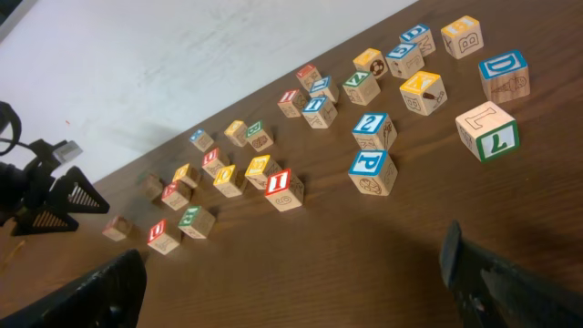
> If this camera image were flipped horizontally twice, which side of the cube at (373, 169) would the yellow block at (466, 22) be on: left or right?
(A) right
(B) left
A
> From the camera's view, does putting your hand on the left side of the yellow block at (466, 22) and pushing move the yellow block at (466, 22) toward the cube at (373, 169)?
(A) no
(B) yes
A
